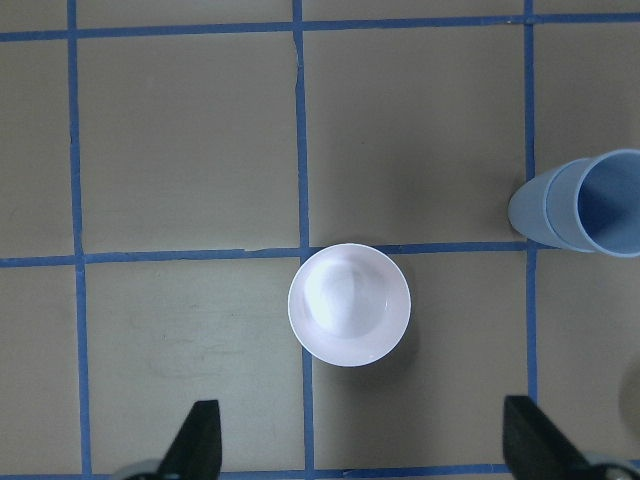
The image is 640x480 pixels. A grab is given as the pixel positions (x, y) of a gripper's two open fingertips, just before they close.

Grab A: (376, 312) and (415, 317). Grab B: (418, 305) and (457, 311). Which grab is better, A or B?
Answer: A

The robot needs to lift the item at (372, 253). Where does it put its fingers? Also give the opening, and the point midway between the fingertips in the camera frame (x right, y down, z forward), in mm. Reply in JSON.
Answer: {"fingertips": [[375, 290], [410, 284]], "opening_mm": 37, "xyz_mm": [71, 50, 476]}

